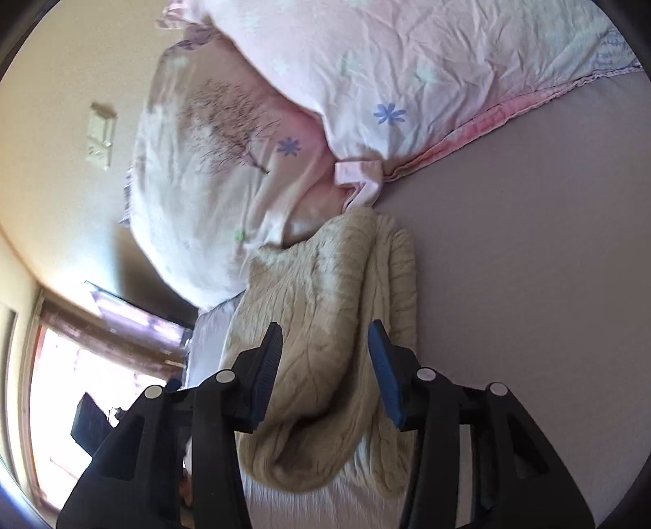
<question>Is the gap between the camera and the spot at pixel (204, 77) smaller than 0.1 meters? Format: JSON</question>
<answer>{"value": false}</answer>
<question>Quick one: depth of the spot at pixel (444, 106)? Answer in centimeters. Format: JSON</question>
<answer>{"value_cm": 15.0}</answer>
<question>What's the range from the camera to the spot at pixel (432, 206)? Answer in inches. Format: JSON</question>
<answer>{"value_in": 7.5}</answer>
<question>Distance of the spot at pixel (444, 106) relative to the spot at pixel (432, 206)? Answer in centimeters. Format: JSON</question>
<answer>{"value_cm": 8.6}</answer>
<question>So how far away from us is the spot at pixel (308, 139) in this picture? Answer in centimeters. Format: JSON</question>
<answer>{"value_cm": 25.1}</answer>
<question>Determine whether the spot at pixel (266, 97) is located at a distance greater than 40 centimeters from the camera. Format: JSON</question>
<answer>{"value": false}</answer>
